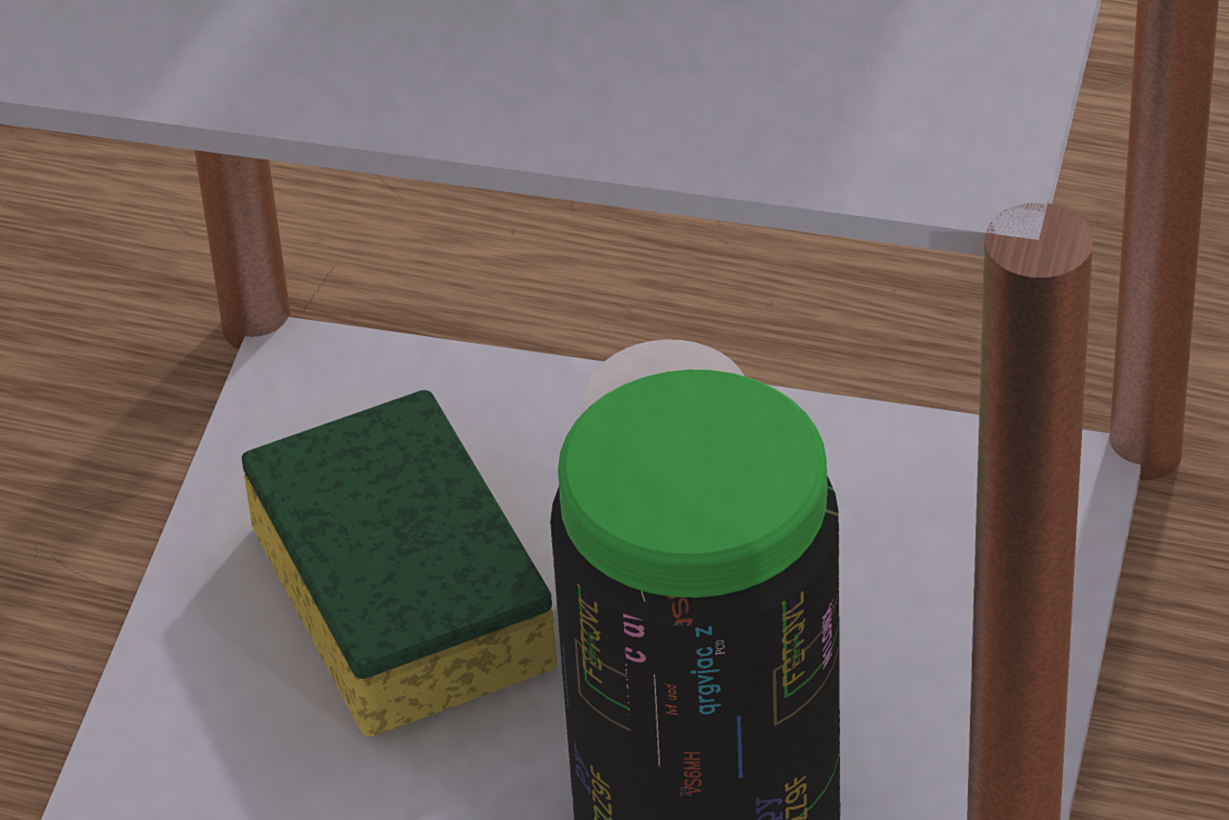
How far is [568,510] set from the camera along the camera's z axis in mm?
964

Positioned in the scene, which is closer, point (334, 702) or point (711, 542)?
point (711, 542)

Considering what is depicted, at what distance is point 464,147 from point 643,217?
1.431 feet

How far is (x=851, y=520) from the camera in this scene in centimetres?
114.5

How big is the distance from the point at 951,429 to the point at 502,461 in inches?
5.01

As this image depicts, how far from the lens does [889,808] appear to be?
1.07 metres

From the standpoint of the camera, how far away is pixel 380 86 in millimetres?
821

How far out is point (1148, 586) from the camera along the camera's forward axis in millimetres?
1132

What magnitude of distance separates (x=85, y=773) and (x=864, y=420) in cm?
24.3

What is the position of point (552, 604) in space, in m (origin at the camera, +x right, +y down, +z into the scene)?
(-0.017, 0.053, 1.128)

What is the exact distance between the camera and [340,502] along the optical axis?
111.6 cm

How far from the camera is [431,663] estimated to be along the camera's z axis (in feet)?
3.56

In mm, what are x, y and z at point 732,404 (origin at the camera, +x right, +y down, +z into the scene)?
(28, -1, 981)

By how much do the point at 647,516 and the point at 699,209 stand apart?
6.75 inches

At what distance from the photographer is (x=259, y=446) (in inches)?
46.24

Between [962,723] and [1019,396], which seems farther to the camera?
[962,723]

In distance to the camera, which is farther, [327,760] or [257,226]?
[257,226]
